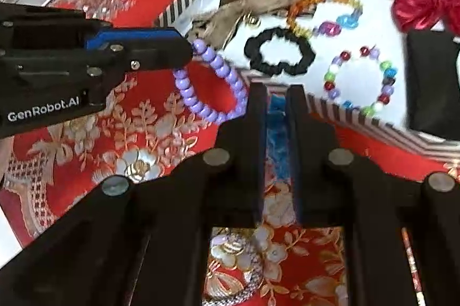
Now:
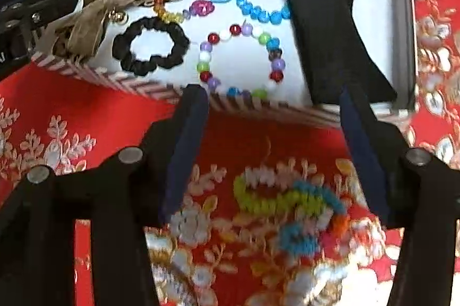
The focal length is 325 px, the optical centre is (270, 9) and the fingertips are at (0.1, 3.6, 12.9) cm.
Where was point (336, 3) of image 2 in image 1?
[445, 50]
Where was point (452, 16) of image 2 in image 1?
out of view
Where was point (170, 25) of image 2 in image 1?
[300, 38]
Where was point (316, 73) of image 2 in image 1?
[421, 105]
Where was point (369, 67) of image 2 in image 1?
out of view
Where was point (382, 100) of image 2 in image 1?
out of view
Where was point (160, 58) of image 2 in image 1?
[288, 65]
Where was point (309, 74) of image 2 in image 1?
[413, 104]
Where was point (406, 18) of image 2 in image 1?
out of view
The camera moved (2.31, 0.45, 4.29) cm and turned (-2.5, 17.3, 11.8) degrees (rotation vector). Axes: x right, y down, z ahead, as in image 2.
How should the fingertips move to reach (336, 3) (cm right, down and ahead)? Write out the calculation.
In image 1: (445, 50)
Lens distortion: too large to triangulate
Depth by eye: about 21.9 cm
Right of the camera = (x - centre x) * depth / focal length = (336 - 270) * 21.9 / 325 = 4.4 cm
Down from the camera = (y - centre y) * depth / focal length = (3 - 9) * 21.9 / 325 = -0.4 cm
Offset = (right, down, depth) - fingertips = (4.4, -0.4, 21.9) - (0.1, 3.6, 12.9) = (4.3, -4.0, 9.0) cm
Between the fingers? no
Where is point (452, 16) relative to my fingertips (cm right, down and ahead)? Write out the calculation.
In image 1: out of view, so can't triangulate
Depth by eye: about 23.7 cm
Right of the camera: about 14.9 cm
Down from the camera: about 0.5 cm
Offset = (right, down, depth) - fingertips = (14.9, 0.5, 23.7) - (0.1, 3.6, 12.9) = (14.8, -3.1, 10.8) cm
Between the fingers? no
